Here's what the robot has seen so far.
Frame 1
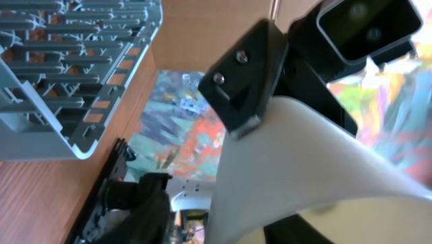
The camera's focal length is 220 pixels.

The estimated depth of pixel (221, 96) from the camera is 14.1 cm.
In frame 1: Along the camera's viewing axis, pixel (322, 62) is 16.2 cm out.
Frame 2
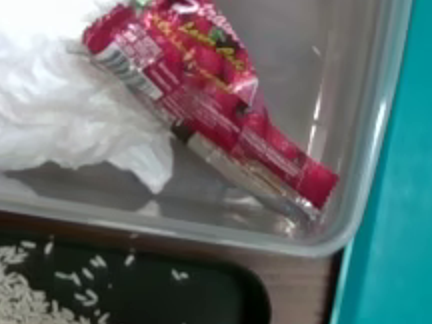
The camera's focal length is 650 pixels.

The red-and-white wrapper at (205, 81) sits 30.3 cm from the camera.
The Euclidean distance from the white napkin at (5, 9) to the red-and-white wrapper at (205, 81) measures 9.6 cm.
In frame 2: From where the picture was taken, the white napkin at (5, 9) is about 32.4 cm away.
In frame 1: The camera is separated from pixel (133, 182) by 49.1 cm.
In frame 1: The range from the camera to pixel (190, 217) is 46.4 cm.
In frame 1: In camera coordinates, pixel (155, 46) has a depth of 80.5 cm.
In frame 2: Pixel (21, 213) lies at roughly 34.4 cm from the camera.
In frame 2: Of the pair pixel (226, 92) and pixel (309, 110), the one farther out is pixel (309, 110).
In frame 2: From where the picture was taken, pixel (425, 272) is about 34.6 cm away.
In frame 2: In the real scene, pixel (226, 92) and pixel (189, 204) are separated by 7.0 cm, point to point.
